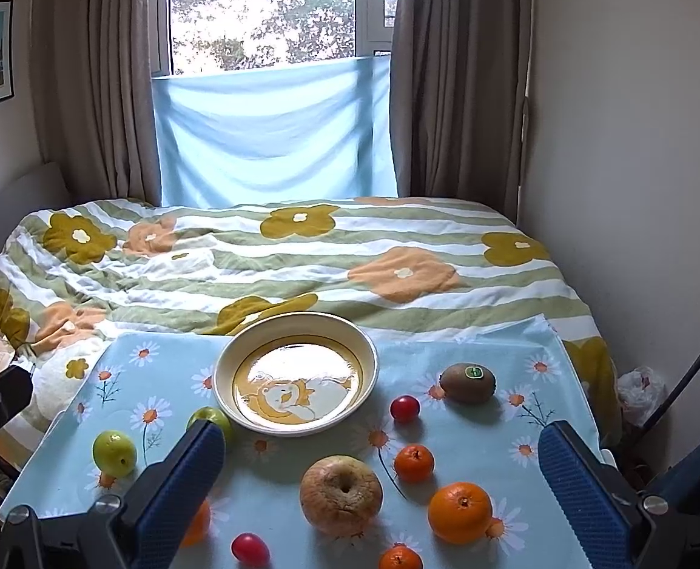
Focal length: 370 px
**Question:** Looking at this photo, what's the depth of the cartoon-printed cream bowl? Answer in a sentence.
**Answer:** The cartoon-printed cream bowl sits 46.1 centimetres from the camera.

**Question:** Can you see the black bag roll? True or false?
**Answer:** False.

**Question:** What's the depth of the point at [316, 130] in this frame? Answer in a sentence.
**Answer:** From the viewpoint of this photo, the point at [316, 130] is 157.6 centimetres away.

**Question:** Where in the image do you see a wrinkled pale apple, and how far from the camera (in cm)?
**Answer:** [340, 495], 26.6 centimetres

